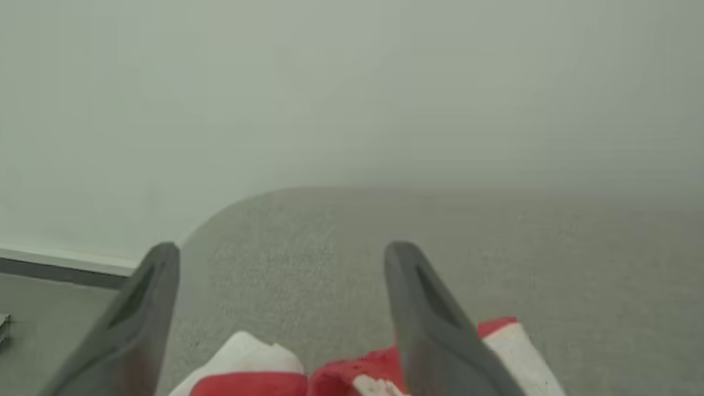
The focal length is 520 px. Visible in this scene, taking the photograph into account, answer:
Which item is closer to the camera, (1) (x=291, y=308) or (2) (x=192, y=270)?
(1) (x=291, y=308)

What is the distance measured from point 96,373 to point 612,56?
1.374ft

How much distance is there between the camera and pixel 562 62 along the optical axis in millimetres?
408

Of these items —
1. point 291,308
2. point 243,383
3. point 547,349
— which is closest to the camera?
point 243,383

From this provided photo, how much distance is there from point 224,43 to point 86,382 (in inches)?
16.37

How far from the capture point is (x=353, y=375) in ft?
0.557

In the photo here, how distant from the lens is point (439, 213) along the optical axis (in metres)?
0.326

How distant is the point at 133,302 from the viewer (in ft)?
0.276

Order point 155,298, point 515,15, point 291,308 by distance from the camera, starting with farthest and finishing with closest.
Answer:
1. point 515,15
2. point 291,308
3. point 155,298

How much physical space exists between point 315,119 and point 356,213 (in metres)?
0.161

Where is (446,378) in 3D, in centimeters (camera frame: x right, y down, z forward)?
(1.5, 2.8, 8.0)

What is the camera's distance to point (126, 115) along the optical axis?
502mm

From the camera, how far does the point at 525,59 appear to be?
412 millimetres

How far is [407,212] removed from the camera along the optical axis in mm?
329

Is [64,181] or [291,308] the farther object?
[64,181]

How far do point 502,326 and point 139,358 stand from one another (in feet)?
0.456

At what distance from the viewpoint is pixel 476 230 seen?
0.308 metres

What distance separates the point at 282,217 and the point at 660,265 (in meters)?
0.212

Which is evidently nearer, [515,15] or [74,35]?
[515,15]

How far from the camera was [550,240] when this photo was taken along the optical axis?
297 mm

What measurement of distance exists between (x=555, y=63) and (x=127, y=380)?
40.3 centimetres

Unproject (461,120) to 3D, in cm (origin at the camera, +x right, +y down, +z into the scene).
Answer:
(8.9, -6.2, 44.6)

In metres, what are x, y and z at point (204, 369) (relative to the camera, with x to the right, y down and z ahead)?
(-0.051, 0.060, 0.169)
